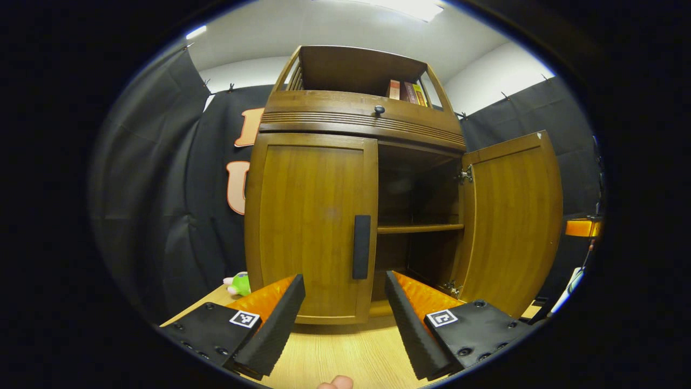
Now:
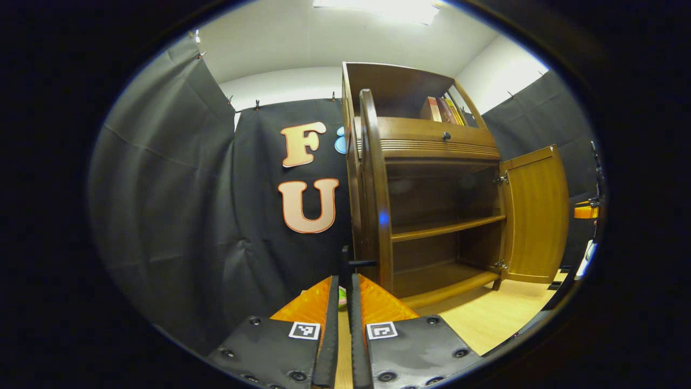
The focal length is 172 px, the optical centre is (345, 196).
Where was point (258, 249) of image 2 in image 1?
[202, 227]
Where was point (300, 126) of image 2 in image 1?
[260, 109]
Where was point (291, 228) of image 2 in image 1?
[231, 208]
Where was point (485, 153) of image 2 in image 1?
[440, 138]
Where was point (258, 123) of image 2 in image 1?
[226, 105]
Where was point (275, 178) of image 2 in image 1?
[227, 157]
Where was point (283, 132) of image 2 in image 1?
[243, 113]
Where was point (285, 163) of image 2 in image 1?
[237, 143]
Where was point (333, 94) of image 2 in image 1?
hidden
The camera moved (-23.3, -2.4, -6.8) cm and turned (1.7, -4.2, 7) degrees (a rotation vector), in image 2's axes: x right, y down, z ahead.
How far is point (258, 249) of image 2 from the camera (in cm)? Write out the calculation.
Match in image 1: (202, 227)
Lens distortion: too large to triangulate
Depth by eye ~ 81.2 cm
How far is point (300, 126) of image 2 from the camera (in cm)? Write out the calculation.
Match in image 1: (260, 109)
Lens distortion: too large to triangulate
Depth by eye ~ 92.5 cm
